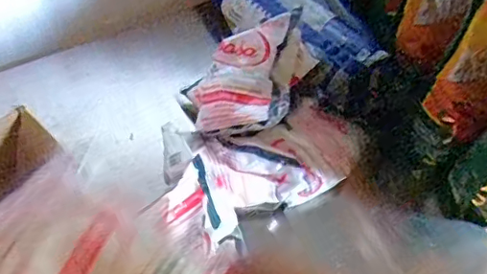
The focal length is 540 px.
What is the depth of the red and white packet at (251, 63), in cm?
54.6
